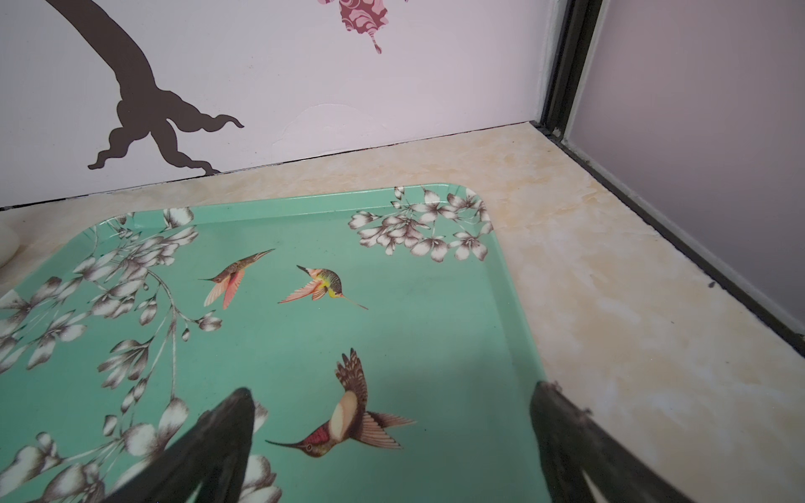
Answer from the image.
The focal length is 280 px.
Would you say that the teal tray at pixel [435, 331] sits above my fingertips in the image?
yes

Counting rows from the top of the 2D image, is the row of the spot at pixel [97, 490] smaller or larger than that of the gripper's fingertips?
larger

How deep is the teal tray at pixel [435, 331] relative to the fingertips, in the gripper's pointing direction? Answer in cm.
9.3 cm

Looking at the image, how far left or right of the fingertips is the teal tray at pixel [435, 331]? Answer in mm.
30 mm to the right

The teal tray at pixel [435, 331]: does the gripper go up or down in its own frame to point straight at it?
down

